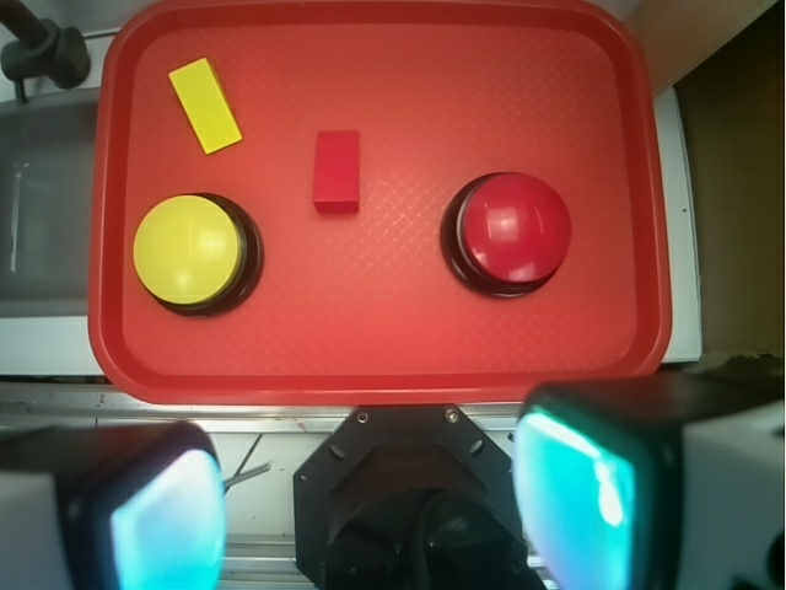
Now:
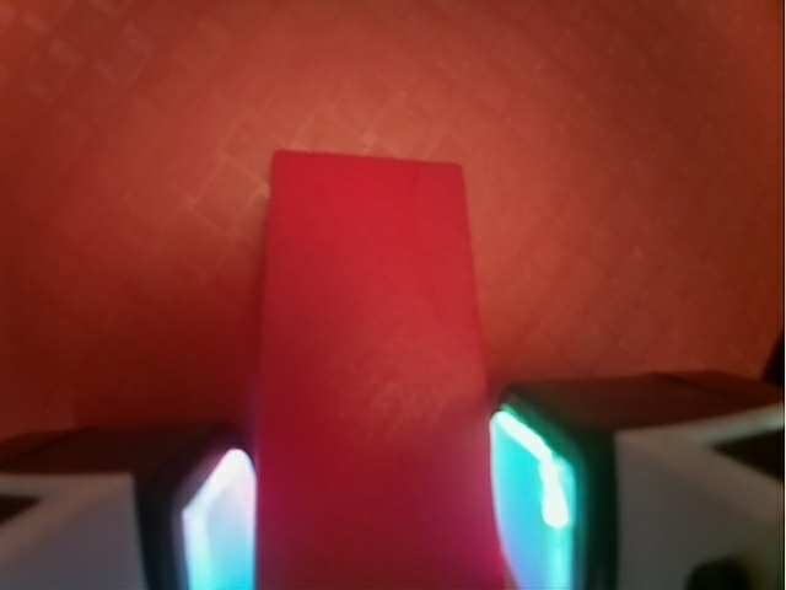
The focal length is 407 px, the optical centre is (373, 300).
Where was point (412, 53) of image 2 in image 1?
[369, 111]
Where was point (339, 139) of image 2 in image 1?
[351, 126]
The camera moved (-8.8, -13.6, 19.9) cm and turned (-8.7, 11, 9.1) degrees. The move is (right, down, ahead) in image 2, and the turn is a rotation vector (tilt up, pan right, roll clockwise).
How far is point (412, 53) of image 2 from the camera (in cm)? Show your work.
Match in image 1: (369, 111)
Lens distortion: small
Corrected for the turn = (369, 111) rotated by (8.7, -11, -9.1) degrees = (247, 33)
Parallax in x = 247 − 412 = -165 px
Pixels from centre = 247 − 373 = -126 px
Depth = (focal length × move right − pixels from centre × move ahead) / parallax = (407 × (-8.8) − (-126) × 19.9) / (-165) = (-3581.6 − (-2507.4)) / (-165) = -1074.2 / (-165) = 6.5 cm
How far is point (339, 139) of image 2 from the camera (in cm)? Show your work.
Match in image 1: (351, 126)
Lens distortion: small
Corrected for the turn = (351, 126) rotated by (8.7, -11, -9.1) degrees = (229, 52)
Parallax in x = 229 − 339 = -110 px
Pixels from centre = 229 − 373 = -144 px
Depth = (focal length × move right − pixels from centre × move ahead) / parallax = (407 × (-8.8) − (-144) × 19.9) / (-110) = (-3581.6 − (-2865.6)) / (-110) = -716 / (-110) = 6.5 cm
